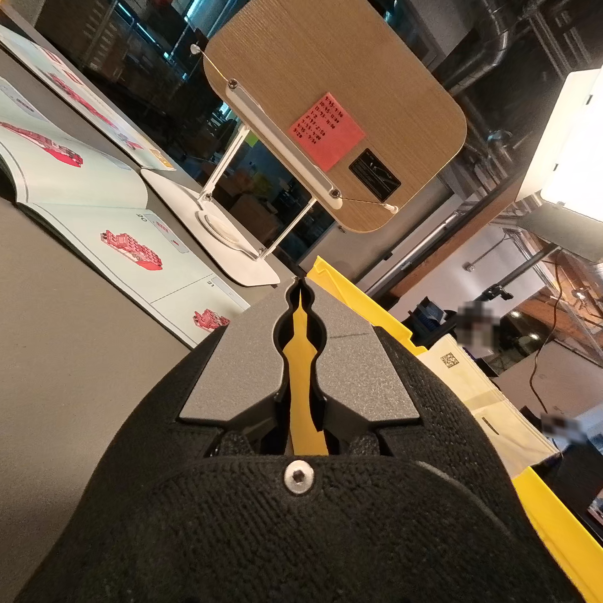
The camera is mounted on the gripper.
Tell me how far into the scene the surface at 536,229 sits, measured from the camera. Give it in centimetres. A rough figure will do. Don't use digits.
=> sixty centimetres
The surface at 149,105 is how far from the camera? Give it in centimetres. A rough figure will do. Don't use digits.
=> three hundred forty-two centimetres
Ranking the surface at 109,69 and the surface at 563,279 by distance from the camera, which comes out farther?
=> the surface at 563,279
